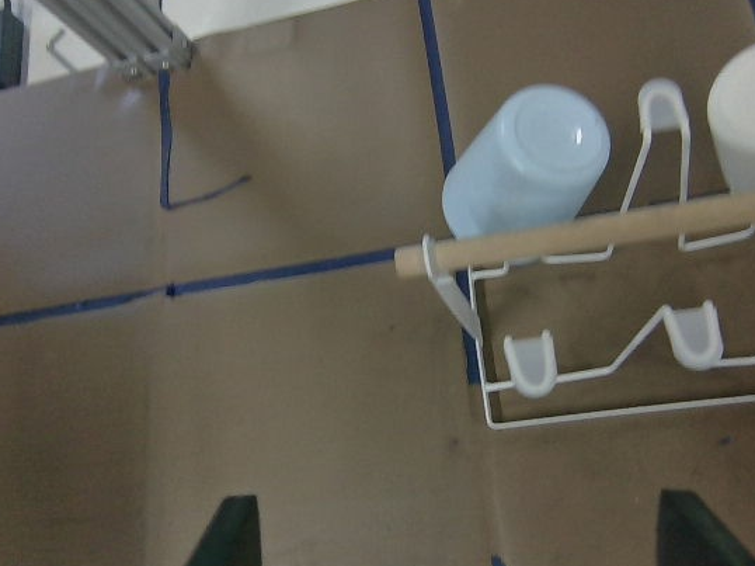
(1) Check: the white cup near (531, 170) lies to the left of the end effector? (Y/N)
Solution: N
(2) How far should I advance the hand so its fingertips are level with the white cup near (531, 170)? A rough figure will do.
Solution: about 6 inches
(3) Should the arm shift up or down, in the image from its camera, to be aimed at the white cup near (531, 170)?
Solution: up
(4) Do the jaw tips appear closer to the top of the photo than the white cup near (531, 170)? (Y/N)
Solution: N
